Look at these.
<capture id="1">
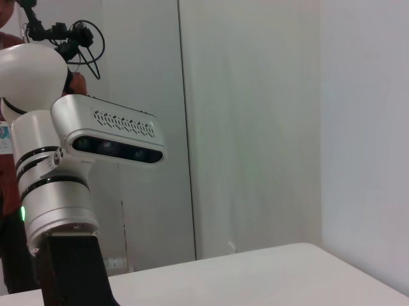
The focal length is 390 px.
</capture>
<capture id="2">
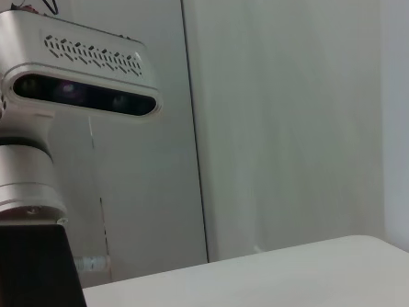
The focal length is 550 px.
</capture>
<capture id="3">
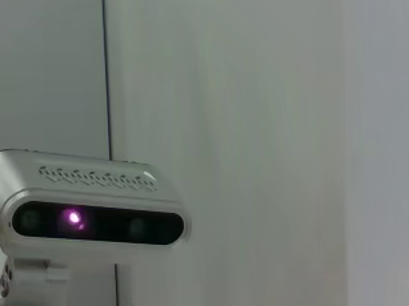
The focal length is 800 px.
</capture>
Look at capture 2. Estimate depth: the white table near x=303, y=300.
0.584 m
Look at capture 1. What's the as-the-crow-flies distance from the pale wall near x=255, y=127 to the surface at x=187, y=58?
0.707 m
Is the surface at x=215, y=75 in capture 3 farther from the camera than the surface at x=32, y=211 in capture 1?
yes
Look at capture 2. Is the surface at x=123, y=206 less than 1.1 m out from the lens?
no
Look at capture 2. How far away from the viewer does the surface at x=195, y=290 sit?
0.641 m
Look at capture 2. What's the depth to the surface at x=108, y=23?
1.915 m
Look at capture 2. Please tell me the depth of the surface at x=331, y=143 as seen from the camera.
1.198 m
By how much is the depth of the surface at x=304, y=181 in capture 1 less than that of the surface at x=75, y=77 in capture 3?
0.953 m
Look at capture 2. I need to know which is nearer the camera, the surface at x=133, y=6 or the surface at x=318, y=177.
the surface at x=318, y=177
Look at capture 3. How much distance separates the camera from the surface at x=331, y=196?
1.226 m
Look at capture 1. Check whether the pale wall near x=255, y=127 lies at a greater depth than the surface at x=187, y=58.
no
